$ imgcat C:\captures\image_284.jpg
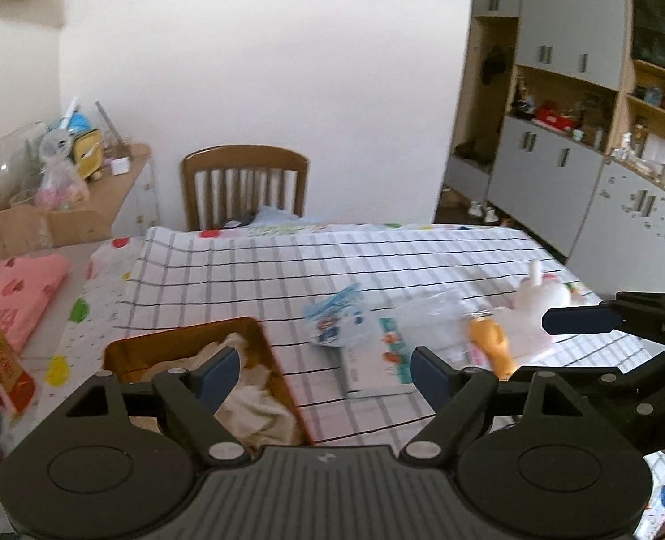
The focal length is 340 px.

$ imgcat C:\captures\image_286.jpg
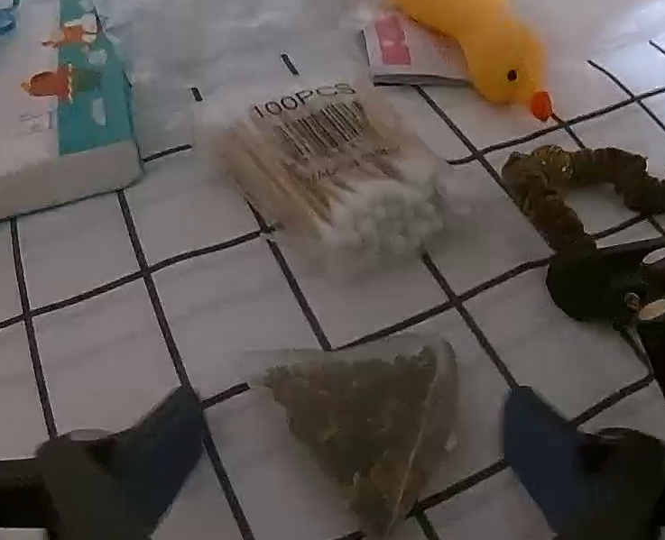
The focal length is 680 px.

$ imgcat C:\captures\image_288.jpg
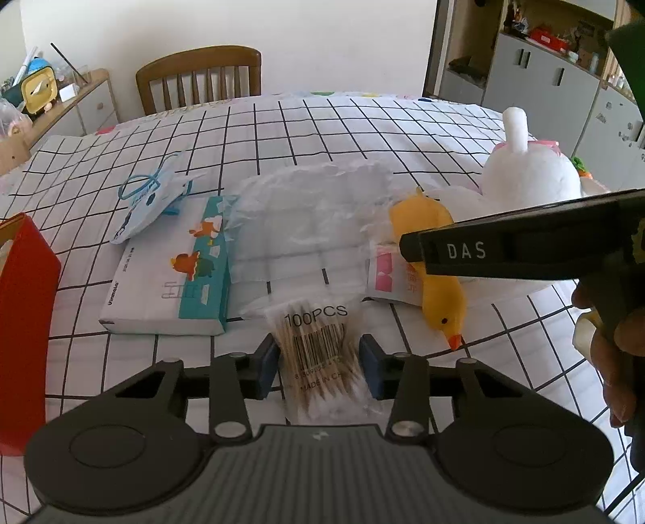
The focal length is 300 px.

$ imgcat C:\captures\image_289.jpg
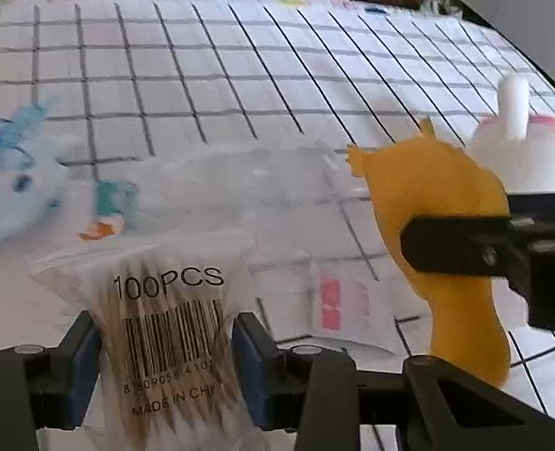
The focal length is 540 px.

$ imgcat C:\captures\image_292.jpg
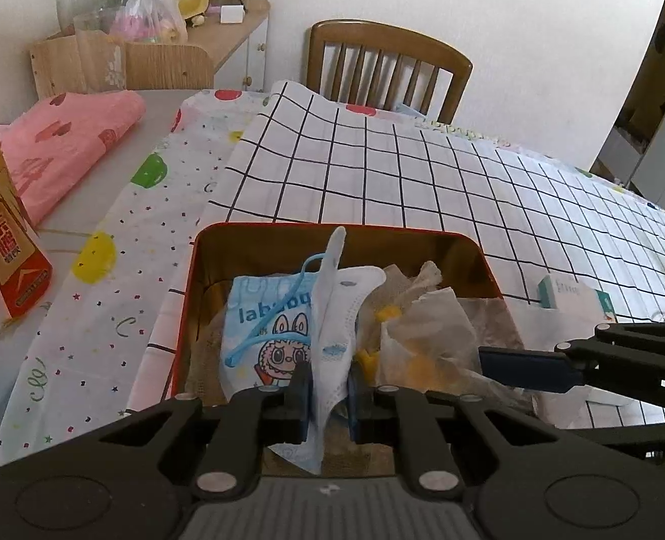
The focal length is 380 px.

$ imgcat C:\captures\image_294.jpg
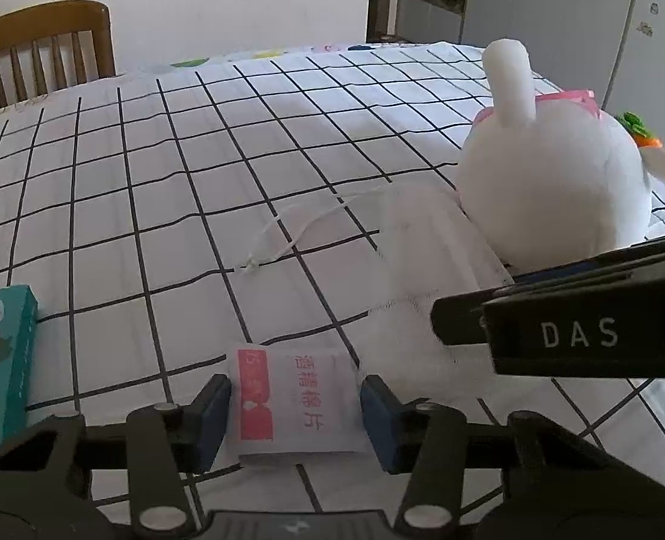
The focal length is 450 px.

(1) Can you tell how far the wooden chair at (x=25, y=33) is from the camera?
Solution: 670 mm
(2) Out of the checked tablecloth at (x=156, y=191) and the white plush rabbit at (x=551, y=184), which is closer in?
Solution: The white plush rabbit
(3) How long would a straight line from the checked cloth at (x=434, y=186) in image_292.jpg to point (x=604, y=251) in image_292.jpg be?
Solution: 237 mm
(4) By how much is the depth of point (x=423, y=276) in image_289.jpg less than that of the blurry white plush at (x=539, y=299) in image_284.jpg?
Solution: 250 mm
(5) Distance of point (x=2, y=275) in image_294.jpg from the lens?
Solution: 195 mm
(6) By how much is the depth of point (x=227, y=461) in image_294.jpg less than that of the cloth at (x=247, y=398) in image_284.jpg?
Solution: 124 mm
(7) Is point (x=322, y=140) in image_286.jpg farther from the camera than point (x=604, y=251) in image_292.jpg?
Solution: No
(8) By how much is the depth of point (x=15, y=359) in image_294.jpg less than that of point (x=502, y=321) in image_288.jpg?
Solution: 35 mm
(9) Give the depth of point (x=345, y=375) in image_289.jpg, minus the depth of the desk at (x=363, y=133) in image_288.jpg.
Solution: -249 mm
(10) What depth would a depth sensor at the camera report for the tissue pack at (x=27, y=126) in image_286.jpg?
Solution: 202 mm
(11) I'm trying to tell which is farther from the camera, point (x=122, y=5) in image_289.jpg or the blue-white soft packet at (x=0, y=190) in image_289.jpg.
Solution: Point (x=122, y=5) in image_289.jpg
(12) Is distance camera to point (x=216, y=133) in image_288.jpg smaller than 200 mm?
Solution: No
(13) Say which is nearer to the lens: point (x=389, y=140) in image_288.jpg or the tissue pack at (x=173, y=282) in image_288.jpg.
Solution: The tissue pack at (x=173, y=282) in image_288.jpg
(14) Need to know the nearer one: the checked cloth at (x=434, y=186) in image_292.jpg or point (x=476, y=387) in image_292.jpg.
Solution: Point (x=476, y=387) in image_292.jpg
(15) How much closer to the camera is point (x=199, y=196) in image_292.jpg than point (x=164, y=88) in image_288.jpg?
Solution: 489 mm
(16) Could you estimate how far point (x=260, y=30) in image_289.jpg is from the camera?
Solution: 489 mm
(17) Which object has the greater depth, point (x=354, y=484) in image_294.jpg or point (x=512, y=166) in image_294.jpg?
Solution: Point (x=512, y=166) in image_294.jpg
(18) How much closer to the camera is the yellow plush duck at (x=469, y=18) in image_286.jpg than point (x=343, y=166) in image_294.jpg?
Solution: 44 mm
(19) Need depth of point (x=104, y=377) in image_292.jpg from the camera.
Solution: 199 mm
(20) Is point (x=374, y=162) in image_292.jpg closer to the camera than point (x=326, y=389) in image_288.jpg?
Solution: No
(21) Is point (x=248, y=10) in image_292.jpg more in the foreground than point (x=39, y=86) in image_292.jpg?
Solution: No
